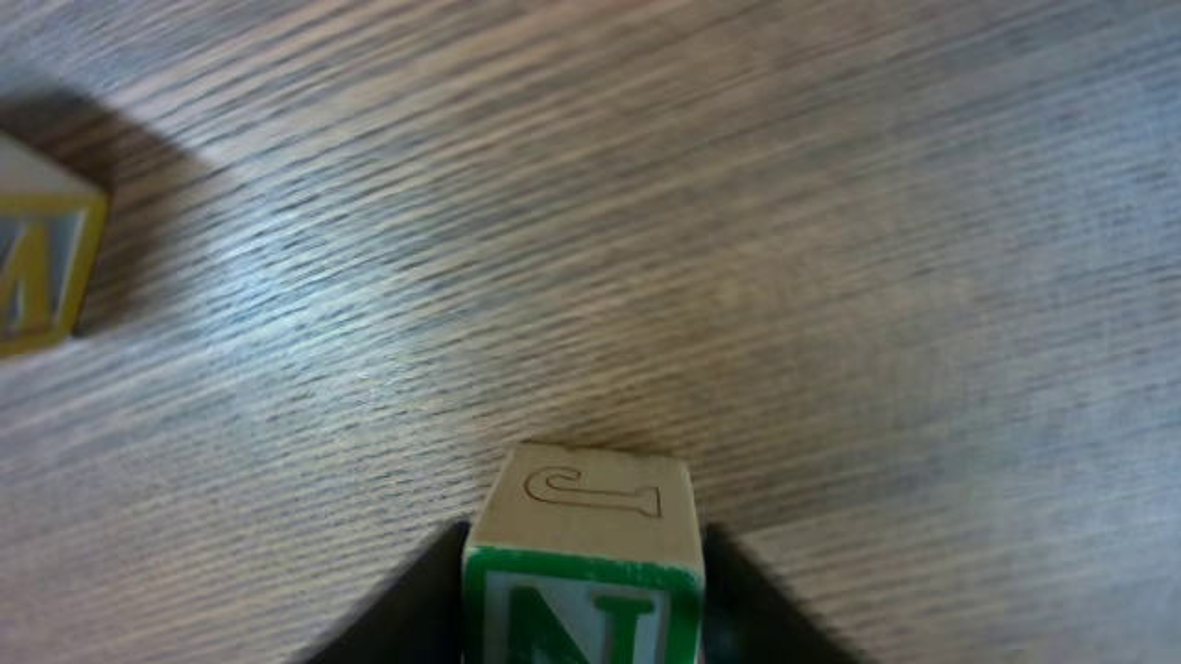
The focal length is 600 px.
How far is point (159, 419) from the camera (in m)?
0.110
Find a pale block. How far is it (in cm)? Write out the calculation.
Pixel: (584, 569)
Edge pixels: (465, 554), (700, 554)
Span in pixels = 700 - 465 = 235 px
Actual span ≈ 2.9 cm
Distance from the camera = focal length · actual span / span in pixels = 600 · 2.9 / 235 = 7.4 cm
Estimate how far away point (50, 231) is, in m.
0.092
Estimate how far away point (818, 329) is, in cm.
9.4
